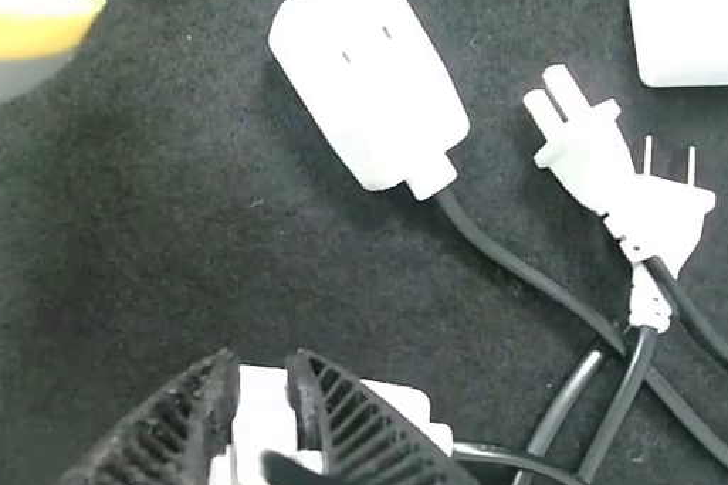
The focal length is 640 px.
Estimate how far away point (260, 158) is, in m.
0.166
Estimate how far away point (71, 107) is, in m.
0.161
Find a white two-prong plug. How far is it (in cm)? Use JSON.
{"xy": [653, 213], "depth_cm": 16.2}
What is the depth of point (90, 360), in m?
0.156
